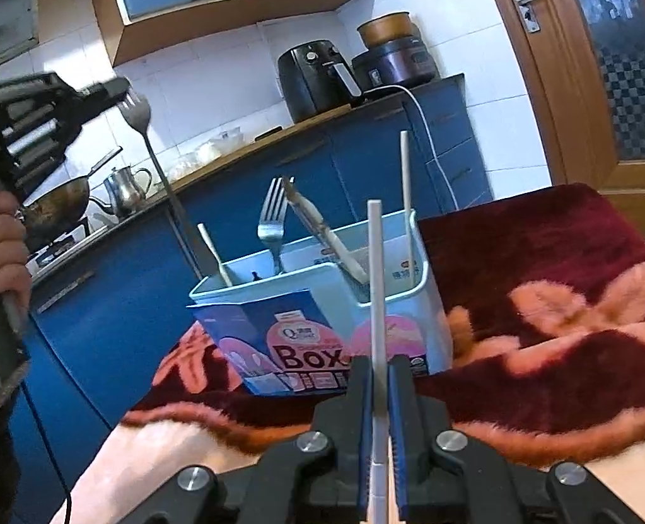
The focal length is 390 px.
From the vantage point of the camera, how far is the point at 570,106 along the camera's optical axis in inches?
43.81

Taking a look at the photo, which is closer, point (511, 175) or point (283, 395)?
point (283, 395)

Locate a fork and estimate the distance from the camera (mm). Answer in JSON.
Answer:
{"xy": [139, 118], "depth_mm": 253}

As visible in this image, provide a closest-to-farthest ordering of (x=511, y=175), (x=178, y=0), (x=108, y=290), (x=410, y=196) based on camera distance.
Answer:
(x=410, y=196) < (x=108, y=290) < (x=178, y=0) < (x=511, y=175)

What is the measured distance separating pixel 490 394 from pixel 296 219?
0.818m

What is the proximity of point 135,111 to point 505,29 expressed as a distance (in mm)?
1423

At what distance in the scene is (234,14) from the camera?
1.203 m

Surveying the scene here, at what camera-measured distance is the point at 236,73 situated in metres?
1.383

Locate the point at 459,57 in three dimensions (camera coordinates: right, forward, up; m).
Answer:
(0.532, 1.344, 0.842)

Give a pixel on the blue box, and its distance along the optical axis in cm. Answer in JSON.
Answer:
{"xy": [306, 328], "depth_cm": 26.3}

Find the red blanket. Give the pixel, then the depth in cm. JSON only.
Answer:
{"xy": [564, 285], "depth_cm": 27.9}

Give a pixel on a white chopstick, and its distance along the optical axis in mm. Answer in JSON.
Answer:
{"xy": [375, 272], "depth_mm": 142}

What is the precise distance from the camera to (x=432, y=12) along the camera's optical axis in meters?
1.311

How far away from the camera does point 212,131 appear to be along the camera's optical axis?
1350 mm

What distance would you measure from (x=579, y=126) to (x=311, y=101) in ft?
3.220

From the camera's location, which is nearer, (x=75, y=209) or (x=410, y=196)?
(x=410, y=196)

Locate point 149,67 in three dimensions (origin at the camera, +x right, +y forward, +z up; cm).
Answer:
(-65.5, 118.4, 70.0)

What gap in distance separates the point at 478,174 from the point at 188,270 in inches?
48.39

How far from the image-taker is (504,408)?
0.206 m

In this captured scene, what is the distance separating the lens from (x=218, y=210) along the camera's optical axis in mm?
868

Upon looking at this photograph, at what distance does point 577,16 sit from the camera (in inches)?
35.74
